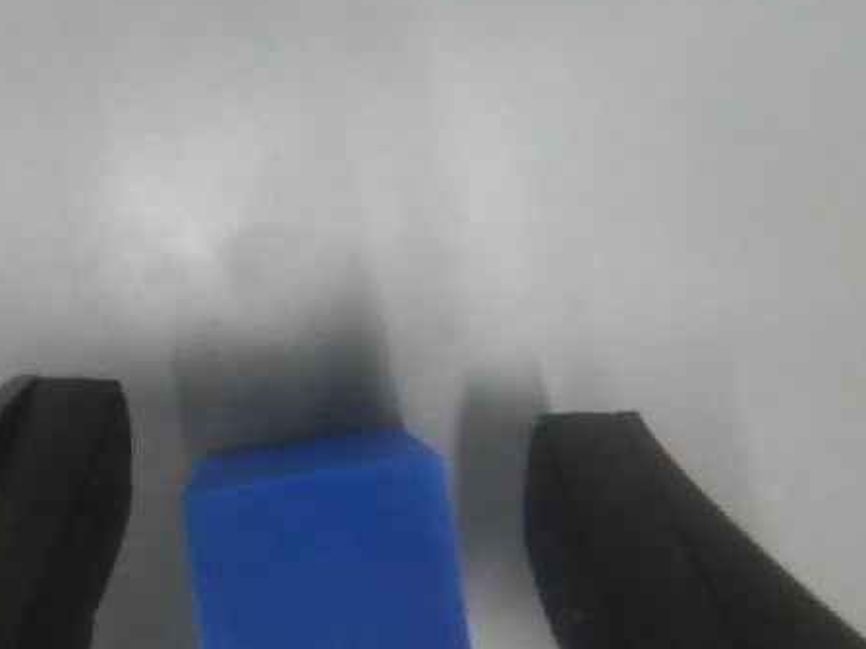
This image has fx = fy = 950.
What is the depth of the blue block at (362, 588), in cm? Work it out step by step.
True size ≈ 3.4 cm
Edges: (198, 611), (459, 575)
Size in the image = sqrt((459 - 198)^2 + (611 - 575)^2) = 263 px
Distance from the camera = focal length * true size / size in the image = 950 * 3.4 / 263 = 12.3 cm
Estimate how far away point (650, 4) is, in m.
0.161
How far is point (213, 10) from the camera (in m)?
0.158
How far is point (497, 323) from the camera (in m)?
0.159
